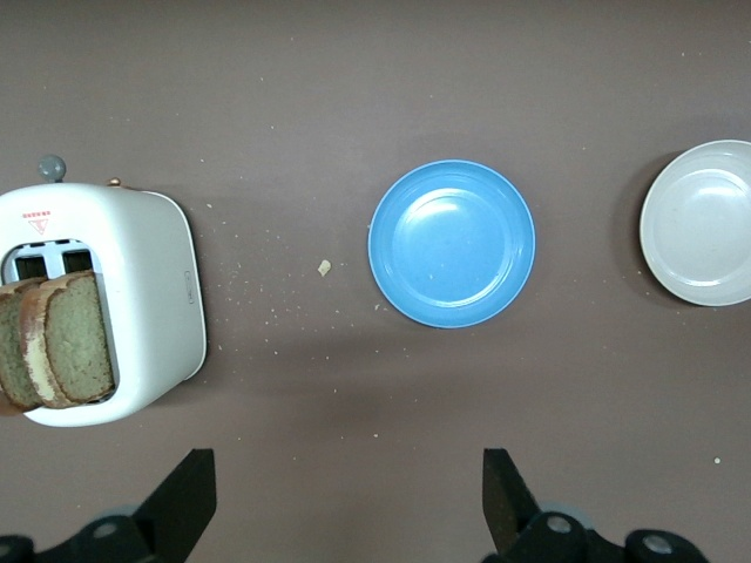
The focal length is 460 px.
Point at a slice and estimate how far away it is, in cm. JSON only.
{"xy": [63, 339], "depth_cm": 36.0}
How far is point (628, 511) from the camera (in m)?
0.606
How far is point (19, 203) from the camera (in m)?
0.392
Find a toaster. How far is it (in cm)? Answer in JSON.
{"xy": [123, 233], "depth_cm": 40.9}
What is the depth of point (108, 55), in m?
0.531
